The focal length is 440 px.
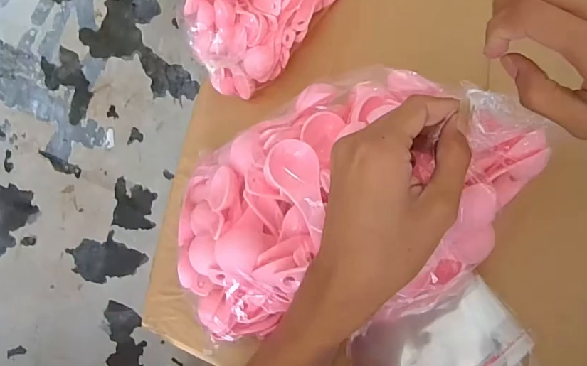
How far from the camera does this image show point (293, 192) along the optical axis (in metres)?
0.293

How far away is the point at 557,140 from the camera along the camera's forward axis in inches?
10.56

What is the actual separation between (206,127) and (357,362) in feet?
1.028

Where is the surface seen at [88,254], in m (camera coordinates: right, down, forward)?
(-0.493, 0.181, 0.962)

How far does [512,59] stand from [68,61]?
902 mm

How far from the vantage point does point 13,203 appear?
0.786 meters

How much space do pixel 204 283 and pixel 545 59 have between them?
1.028 ft

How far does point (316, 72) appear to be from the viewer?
456mm

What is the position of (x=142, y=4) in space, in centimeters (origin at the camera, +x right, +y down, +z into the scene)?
(-37.8, -41.9, 95.5)

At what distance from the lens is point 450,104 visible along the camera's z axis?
23.3 cm

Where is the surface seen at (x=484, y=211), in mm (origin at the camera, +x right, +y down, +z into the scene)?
(128, 21, 276)

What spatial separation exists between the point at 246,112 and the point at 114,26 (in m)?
0.625

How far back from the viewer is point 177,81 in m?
1.094

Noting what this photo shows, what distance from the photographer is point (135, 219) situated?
1065 mm

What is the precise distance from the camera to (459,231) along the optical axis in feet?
0.915

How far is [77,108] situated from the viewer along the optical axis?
0.880m
